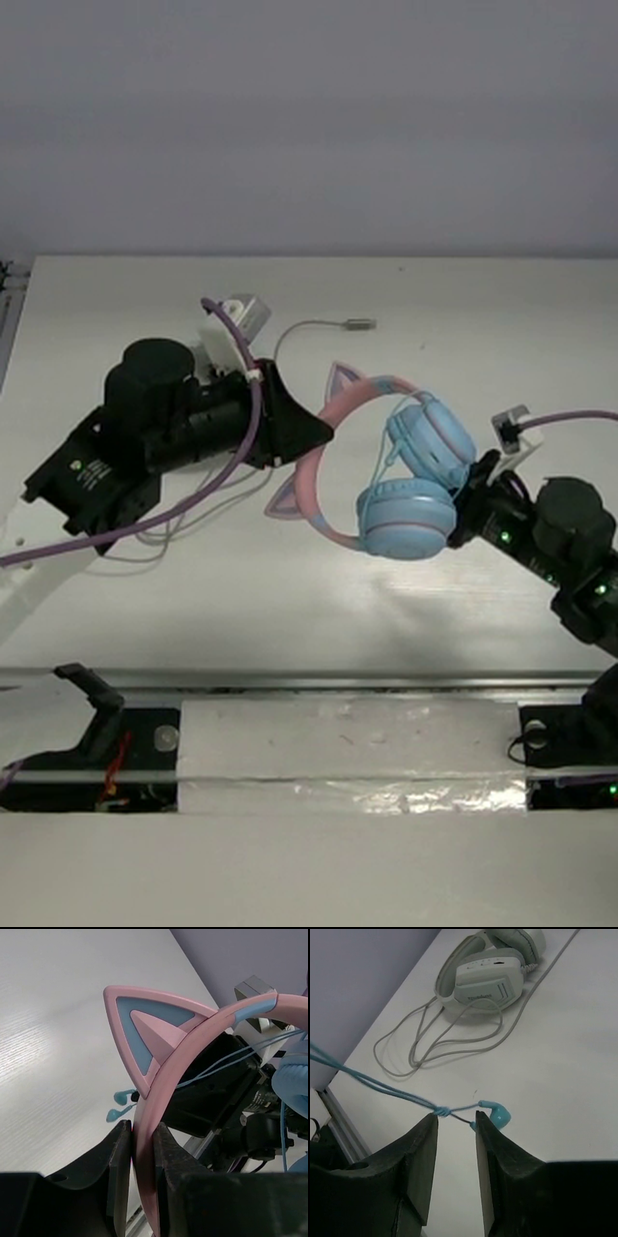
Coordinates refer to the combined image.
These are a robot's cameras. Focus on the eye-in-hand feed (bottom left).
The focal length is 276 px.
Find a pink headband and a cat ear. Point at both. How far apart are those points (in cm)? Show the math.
Pink headband: pixel (207, 1029), depth ≈ 12.8 cm
Cat ear: pixel (150, 1039), depth ≈ 12.9 cm
Difference in the image plane ≈ 2.7 cm
Depth difference = 12.9 - 12.8 = 0.1 cm
Distance = √(difference in the image plane² + depth difference²) = √(2.7² + 0.1²) = 2.7 cm
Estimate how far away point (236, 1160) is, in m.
0.60
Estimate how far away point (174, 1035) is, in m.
0.13
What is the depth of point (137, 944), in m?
0.62
